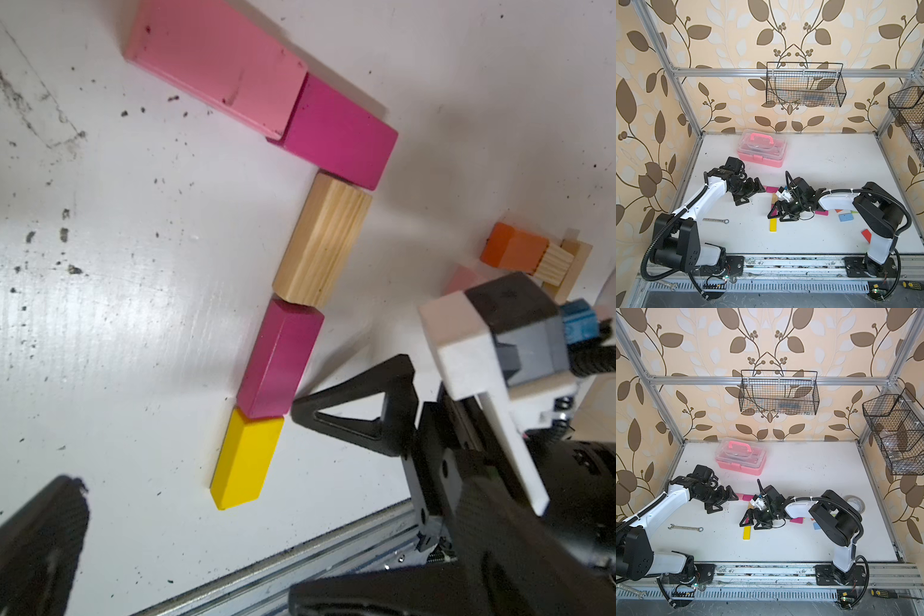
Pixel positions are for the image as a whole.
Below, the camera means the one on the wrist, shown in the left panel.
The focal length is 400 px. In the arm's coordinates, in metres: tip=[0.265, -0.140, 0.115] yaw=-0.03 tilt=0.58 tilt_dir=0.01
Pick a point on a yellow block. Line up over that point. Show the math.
Yellow block: pixel (246, 460)
Spot straight below the gripper: (143, 305)
Error right in the picture ~ 0.040 m
Error up in the picture ~ -0.104 m
Picture right, in the arm's axes = (cos(yaw), sin(yaw)) = (cos(-0.03), sin(-0.03)) = (1.000, -0.030)
Picture up, in the arm's axes = (-sin(yaw), cos(yaw)) = (0.030, 1.000)
Move = error right * picture right + error up * picture up = 0.040 * (1.000, -0.030) + (-0.104) * (0.030, 1.000) = (0.037, -0.105) m
New position = tip + move = (0.265, -0.140) + (0.037, -0.105) = (0.302, -0.245) m
Distance to move = sqrt(0.037**2 + (-0.105)**2) = 0.111 m
Lined up to begin with (within 0.02 m)? 0.111 >= 0.02, so no
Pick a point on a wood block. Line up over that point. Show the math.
Wood block: pixel (321, 239)
Spot straight below the gripper: (143, 305)
Error right in the picture ~ 0.083 m
Error up in the picture ~ 0.015 m
Picture right, in the arm's axes = (cos(yaw), sin(yaw)) = (cos(-0.03), sin(-0.03)) = (1.000, -0.030)
Picture up, in the arm's axes = (-sin(yaw), cos(yaw)) = (0.030, 1.000)
Move = error right * picture right + error up * picture up = 0.083 * (1.000, -0.030) + 0.015 * (0.030, 1.000) = (0.083, 0.013) m
New position = tip + move = (0.265, -0.140) + (0.083, 0.013) = (0.348, -0.127) m
Distance to move = sqrt(0.083**2 + 0.013**2) = 0.084 m
Lined up to begin with (within 0.02 m)? 0.084 >= 0.02, so no
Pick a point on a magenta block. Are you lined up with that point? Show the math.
Magenta block: pixel (336, 134)
Spot straight below the gripper: (143, 305)
Error right in the picture ~ 0.086 m
Error up in the picture ~ 0.062 m
Picture right, in the arm's axes = (cos(yaw), sin(yaw)) = (cos(-0.03), sin(-0.03)) = (1.000, -0.030)
Picture up, in the arm's axes = (-sin(yaw), cos(yaw)) = (0.030, 1.000)
Move = error right * picture right + error up * picture up = 0.086 * (1.000, -0.030) + 0.062 * (0.030, 1.000) = (0.088, 0.059) m
New position = tip + move = (0.265, -0.140) + (0.088, 0.059) = (0.353, -0.081) m
Distance to move = sqrt(0.088**2 + 0.059**2) = 0.106 m
Lined up (within 0.02 m)? 0.106 >= 0.02, so no
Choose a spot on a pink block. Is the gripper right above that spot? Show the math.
Pink block: pixel (214, 46)
Spot straight below the gripper: (143, 305)
Error right in the picture ~ 0.030 m
Error up in the picture ~ 0.092 m
Picture right, in the arm's axes = (cos(yaw), sin(yaw)) = (cos(-0.03), sin(-0.03)) = (1.000, -0.030)
Picture up, in the arm's axes = (-sin(yaw), cos(yaw)) = (0.030, 1.000)
Move = error right * picture right + error up * picture up = 0.030 * (1.000, -0.030) + 0.092 * (0.030, 1.000) = (0.033, 0.091) m
New position = tip + move = (0.265, -0.140) + (0.033, 0.091) = (0.298, -0.049) m
Distance to move = sqrt(0.033**2 + 0.091**2) = 0.097 m
Lined up (within 0.02 m)? 0.097 >= 0.02, so no
